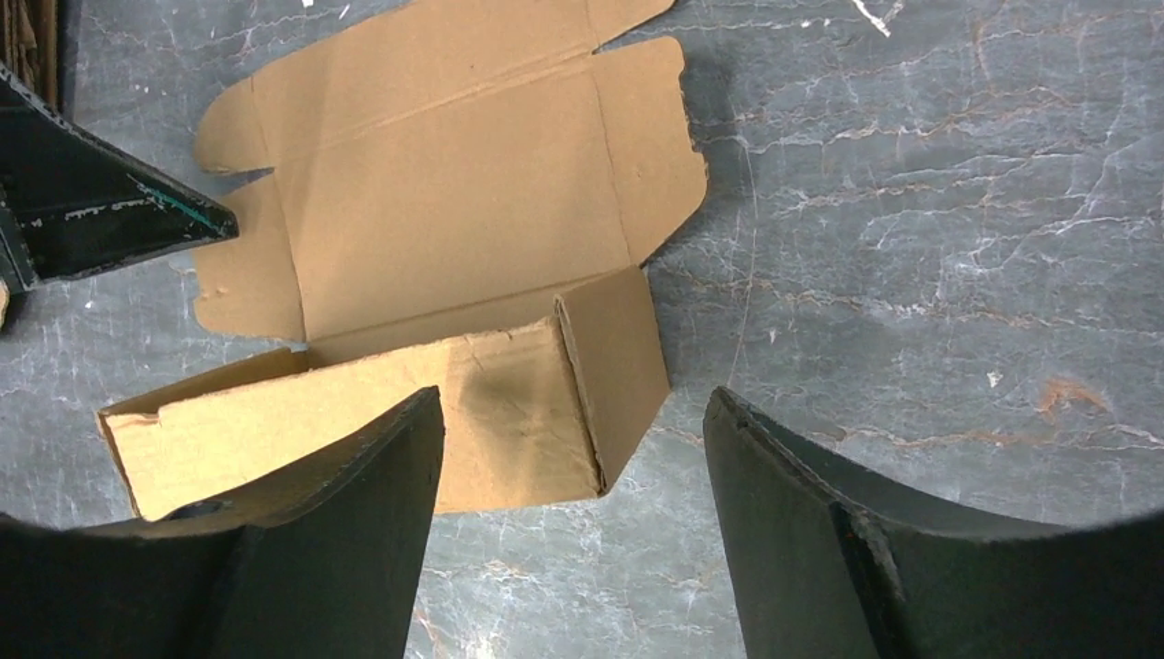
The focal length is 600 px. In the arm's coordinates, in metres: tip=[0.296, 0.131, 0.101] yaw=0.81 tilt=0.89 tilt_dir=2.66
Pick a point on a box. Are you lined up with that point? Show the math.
Box: pixel (482, 184)
Where the gripper would land, going straight down: (581, 394)
Error right in the picture ≈ -0.074 m
Error up in the picture ≈ 0.076 m
Picture right, in the arm's axes = (cos(yaw), sin(yaw)) = (cos(0.81), sin(0.81)) = (0.689, 0.724)
Picture up, in the arm's axes = (-sin(yaw), cos(yaw)) = (-0.724, 0.689)
Move = error right × picture right + error up × picture up = -0.074 × (0.689, 0.724) + 0.076 × (-0.724, 0.689) = (-0.106, -0.001) m
Goal = tip + move = (0.296, 0.131) + (-0.106, -0.001) = (0.190, 0.130) m
Distance to move = √((-0.106)² + (-0.001)²) = 0.106 m
Lined up (within 0.02 m)? 0.106 ≥ 0.02, so no
